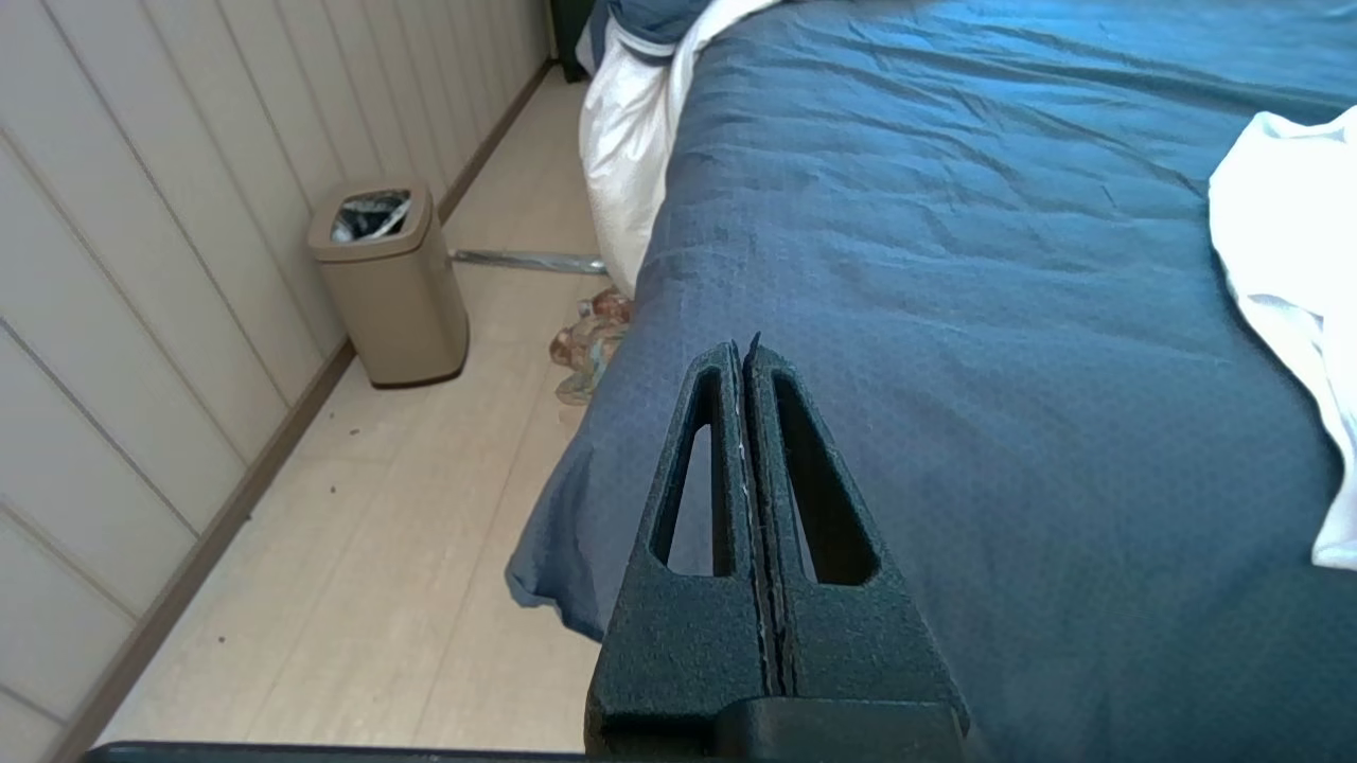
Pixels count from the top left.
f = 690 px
Question: Tell me how long the trash bin is, end to end.
A. 12.8 inches
B. 5.9 inches
Answer: A

Question: Give your best guess for how wide the trash bin is.
A. 4.8 inches
B. 7.1 inches
Answer: B

Question: What's the depth to the trash bin?
A. 17.6 inches
B. 26.4 inches
C. 39.7 inches
D. 11.7 inches
Answer: C

